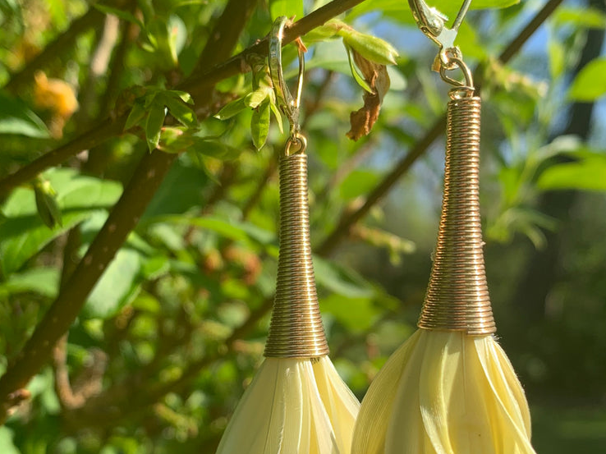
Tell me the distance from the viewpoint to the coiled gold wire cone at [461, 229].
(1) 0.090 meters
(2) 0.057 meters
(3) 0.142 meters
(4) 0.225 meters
3
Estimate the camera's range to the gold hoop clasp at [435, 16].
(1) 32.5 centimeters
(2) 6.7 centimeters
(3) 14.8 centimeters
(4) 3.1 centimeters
3
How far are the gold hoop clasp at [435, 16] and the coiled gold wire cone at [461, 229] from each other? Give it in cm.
2.9 centimeters.
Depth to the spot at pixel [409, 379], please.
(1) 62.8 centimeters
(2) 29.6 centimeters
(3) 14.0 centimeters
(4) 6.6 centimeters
3
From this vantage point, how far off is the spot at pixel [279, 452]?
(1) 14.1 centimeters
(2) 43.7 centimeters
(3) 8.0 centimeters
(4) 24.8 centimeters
1
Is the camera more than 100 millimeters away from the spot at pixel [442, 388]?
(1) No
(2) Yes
2
